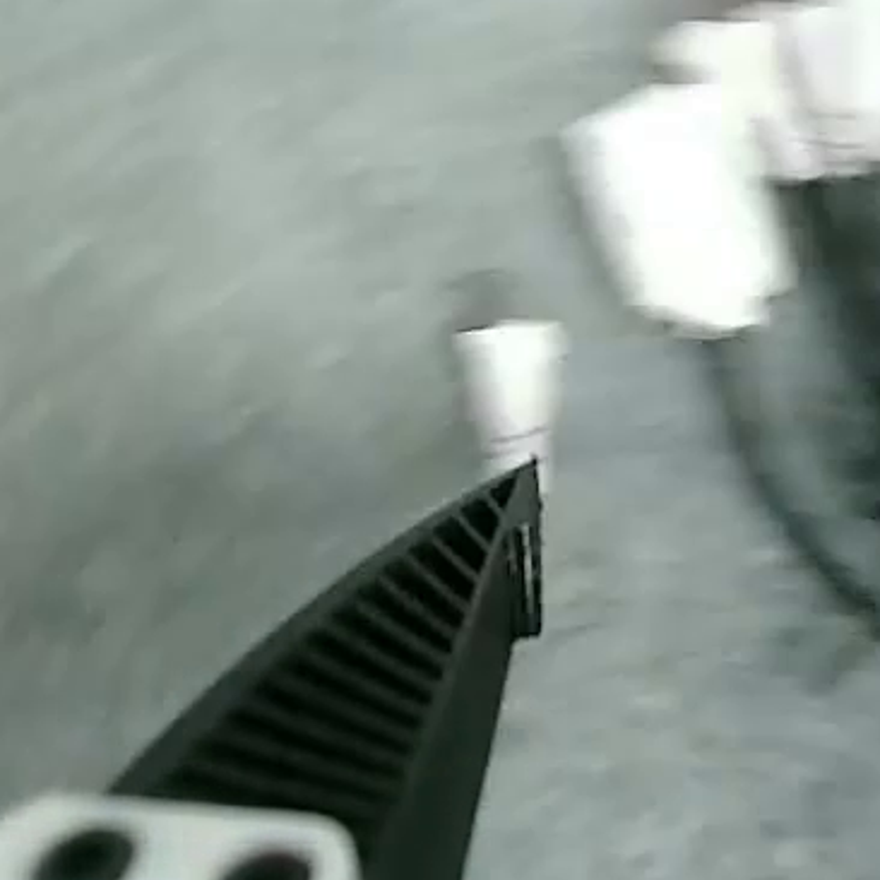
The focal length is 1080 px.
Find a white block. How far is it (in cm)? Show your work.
Location: (679, 205)
Endpoints: (641, 89), (722, 333)
Span in pixels = √((722 - 641)² + (333 - 89)²) = 257 px
Real span ≈ 5.9 cm
Depth = focal length × real span / span in pixels = 1080 × 5.9 / 257 = 24.8 cm
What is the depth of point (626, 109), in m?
0.247
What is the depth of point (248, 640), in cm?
25.2
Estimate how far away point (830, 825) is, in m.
0.216
